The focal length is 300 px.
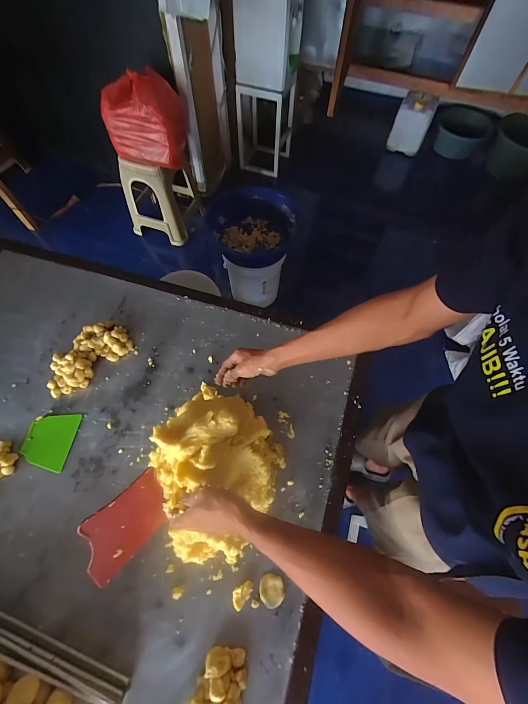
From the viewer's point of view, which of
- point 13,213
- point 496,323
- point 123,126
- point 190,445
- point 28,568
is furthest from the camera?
point 13,213

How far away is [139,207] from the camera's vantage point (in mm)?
1821

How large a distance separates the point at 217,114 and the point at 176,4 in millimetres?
641

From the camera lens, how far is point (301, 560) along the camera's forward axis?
0.346m

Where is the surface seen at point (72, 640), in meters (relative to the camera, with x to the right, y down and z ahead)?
(-0.336, 0.505, 0.525)

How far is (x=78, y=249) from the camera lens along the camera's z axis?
1785mm

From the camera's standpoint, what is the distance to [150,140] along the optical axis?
1496mm

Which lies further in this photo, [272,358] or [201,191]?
[201,191]

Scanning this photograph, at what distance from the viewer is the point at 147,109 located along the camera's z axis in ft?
4.535

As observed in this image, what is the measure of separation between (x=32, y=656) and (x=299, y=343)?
68.2 centimetres

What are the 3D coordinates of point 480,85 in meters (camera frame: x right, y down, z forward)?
(1.243, -1.527, 1.719)

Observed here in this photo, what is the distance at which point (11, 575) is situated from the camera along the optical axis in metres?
0.568

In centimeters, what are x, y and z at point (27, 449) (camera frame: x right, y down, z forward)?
(-53.1, 21.9, 67.3)

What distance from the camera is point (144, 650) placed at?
531mm

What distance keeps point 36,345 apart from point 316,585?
84.9 cm

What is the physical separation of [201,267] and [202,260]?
0.154 ft

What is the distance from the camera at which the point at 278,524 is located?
406 millimetres

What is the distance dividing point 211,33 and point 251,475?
248.8 cm

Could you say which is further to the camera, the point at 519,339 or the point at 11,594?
the point at 11,594

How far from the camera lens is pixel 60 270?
89.3 cm

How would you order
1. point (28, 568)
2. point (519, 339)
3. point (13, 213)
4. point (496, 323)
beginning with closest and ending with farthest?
point (519, 339), point (496, 323), point (28, 568), point (13, 213)

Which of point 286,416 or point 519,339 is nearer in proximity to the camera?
point 519,339

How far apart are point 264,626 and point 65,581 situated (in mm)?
379
